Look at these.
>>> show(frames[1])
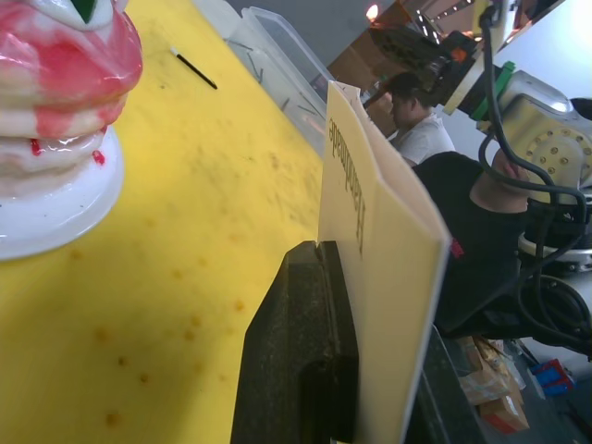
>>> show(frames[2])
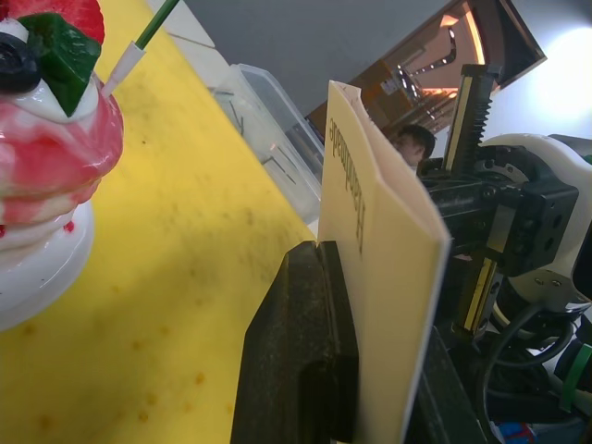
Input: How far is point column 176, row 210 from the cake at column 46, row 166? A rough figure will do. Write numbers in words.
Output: fifteen centimetres
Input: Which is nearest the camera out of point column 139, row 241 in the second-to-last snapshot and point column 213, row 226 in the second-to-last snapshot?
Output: point column 139, row 241 in the second-to-last snapshot
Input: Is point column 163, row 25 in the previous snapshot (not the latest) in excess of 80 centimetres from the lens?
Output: no
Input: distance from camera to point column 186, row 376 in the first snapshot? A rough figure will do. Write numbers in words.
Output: fifteen centimetres
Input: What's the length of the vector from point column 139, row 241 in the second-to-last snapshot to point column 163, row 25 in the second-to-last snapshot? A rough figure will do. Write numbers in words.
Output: twenty-four centimetres
